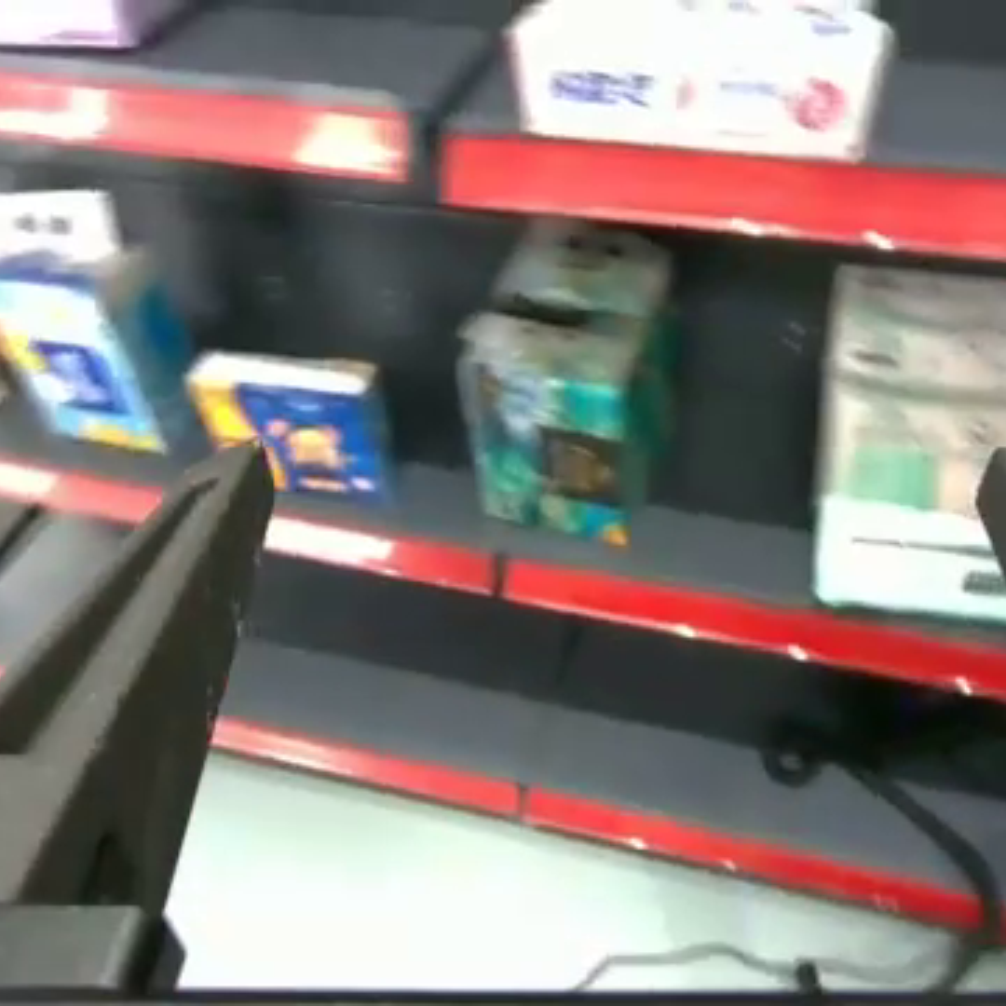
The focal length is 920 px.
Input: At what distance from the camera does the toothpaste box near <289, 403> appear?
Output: 79.1 cm.
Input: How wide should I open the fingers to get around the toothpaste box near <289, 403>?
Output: 16.3 cm.
